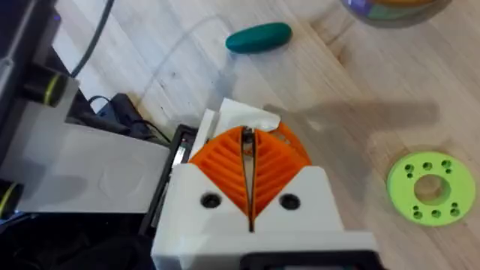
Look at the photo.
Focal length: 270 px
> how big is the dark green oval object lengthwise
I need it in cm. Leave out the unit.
8.7
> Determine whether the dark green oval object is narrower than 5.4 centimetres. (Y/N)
Y
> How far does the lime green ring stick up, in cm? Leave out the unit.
2.0
